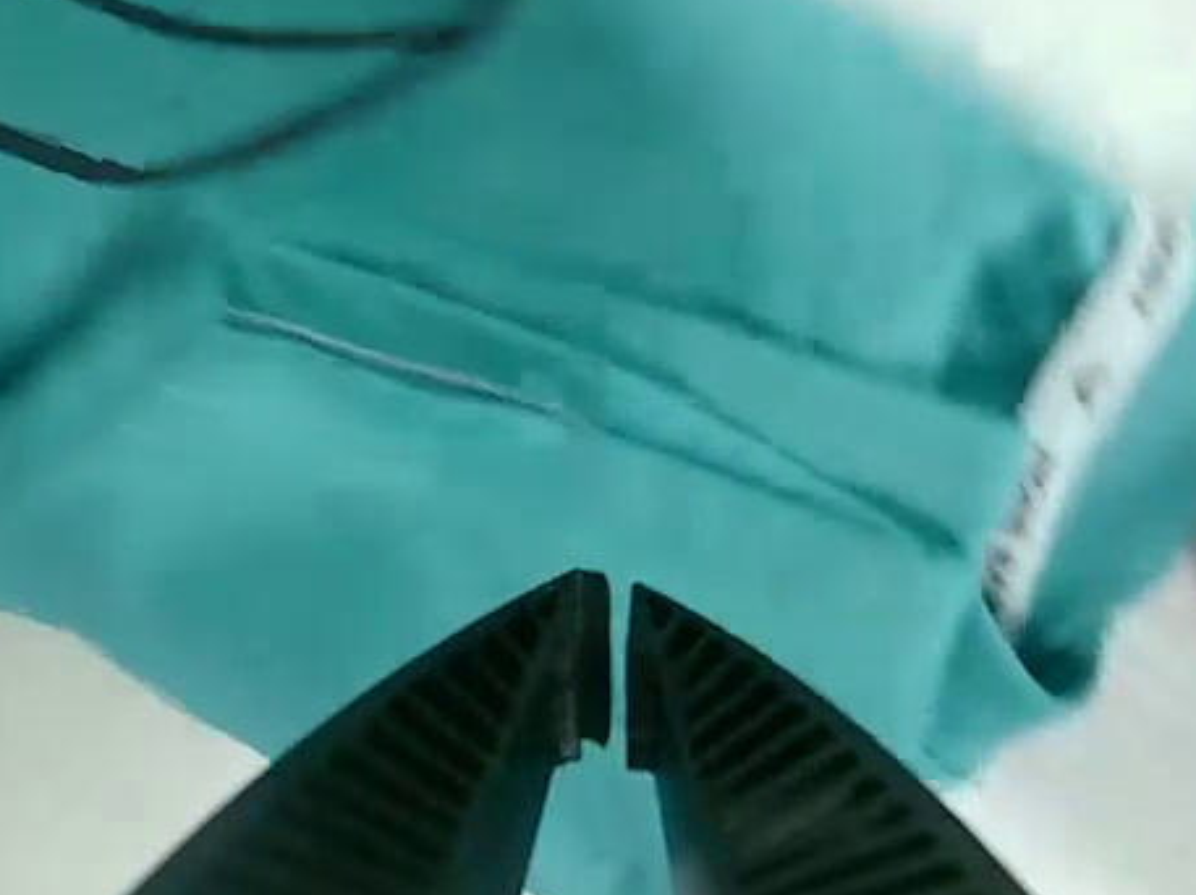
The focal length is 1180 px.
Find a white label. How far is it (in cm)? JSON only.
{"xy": [1092, 380], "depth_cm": 15.2}
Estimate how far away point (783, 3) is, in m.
0.15
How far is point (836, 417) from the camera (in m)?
0.16
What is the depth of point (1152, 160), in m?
0.16
